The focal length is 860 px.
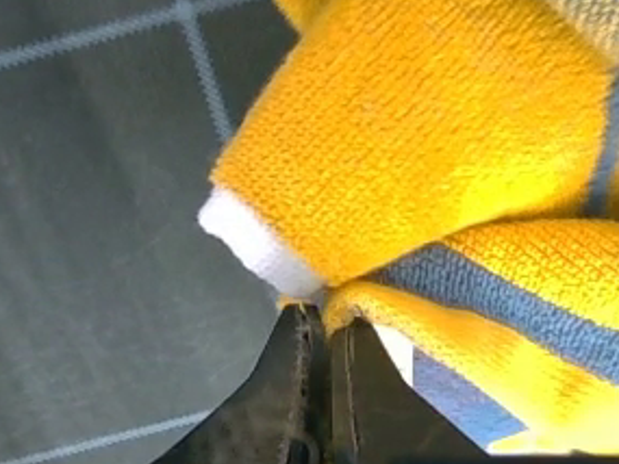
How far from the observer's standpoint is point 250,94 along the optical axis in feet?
0.645

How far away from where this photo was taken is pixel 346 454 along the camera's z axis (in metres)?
0.086

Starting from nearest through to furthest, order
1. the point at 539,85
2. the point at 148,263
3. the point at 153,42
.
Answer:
the point at 539,85 < the point at 153,42 < the point at 148,263

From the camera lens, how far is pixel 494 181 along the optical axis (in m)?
0.136

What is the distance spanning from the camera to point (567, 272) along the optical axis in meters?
0.137

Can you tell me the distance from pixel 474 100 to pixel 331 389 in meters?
0.053

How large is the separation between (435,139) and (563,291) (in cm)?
3.3

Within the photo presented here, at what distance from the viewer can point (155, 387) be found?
0.765 feet

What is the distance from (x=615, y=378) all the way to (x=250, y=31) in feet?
0.350

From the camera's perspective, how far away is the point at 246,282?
220 millimetres

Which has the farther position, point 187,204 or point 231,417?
point 187,204

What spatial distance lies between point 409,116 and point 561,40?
0.086 ft

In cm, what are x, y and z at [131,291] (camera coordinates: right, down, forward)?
(-4.5, 1.5, 21.9)

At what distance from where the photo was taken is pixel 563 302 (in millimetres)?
138

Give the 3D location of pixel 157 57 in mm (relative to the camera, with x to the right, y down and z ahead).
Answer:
(-34, -39, 191)

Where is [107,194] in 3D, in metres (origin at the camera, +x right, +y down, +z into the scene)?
(-0.048, -0.009, 0.206)

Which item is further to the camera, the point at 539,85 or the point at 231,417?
the point at 539,85

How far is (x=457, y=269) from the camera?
14.1 centimetres

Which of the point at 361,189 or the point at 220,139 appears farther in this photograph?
the point at 220,139

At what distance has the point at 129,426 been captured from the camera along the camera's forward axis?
0.239 metres

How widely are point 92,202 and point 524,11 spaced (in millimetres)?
117

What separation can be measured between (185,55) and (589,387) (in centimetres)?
11.1

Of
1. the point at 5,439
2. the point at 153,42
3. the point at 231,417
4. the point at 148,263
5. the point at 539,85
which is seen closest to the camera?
the point at 231,417
